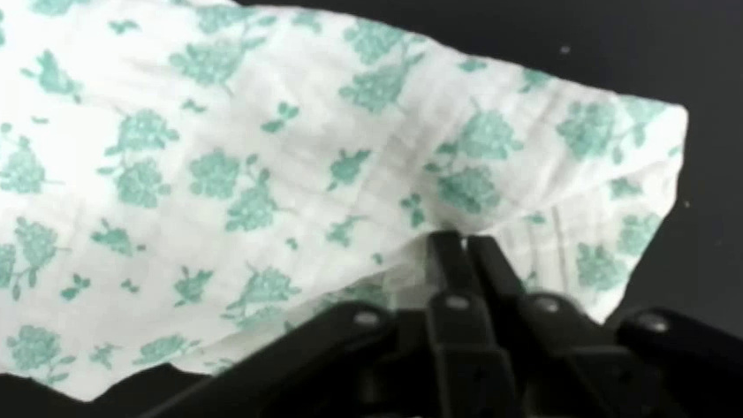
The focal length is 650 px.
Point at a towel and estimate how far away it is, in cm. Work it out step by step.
Location: (133, 148)
Opposite edges: (122, 380), (249, 6)
Apparent span = √((249 - 122)² + (380 - 6)²) = 395 px
Physical span ≈ 10.9 cm
Depth = focal length × physical span / apparent span = 650 × 10.9 / 395 = 17.9 cm
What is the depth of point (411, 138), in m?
0.161
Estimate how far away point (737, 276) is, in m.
0.203
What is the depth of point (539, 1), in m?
0.178
